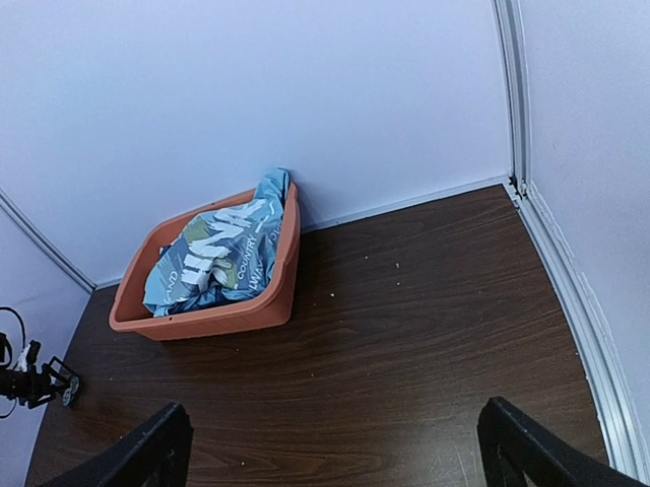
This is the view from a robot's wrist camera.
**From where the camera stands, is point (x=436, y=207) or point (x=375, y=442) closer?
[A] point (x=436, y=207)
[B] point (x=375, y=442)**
B

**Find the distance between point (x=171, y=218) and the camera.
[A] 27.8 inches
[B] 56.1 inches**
A

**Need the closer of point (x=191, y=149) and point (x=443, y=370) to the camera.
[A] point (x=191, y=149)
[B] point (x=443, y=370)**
B

